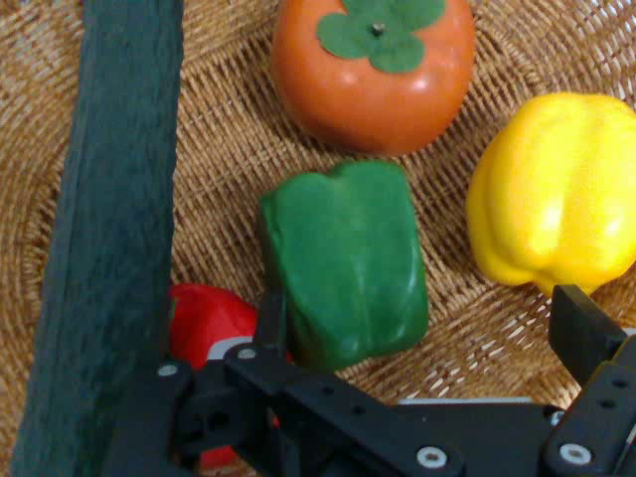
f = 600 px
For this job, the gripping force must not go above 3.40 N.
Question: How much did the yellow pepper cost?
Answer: I can't tell its price from the photo.

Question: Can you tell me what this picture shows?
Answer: A black robotic gripper is over a woven basket holding a green pepper, a yellow pepper, an orange persimmon-like fruit, a long dark green item and a partly hidden red object.

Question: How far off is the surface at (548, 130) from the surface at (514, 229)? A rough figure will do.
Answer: 4 centimetres

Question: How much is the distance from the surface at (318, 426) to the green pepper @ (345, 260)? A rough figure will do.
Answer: 13 centimetres

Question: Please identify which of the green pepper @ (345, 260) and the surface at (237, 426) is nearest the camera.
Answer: the surface at (237, 426)

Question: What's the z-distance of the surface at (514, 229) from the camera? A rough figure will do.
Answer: 24 centimetres

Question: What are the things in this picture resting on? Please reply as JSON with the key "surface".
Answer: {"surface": "woven wicker basket"}

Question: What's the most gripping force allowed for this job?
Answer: 3.40 N

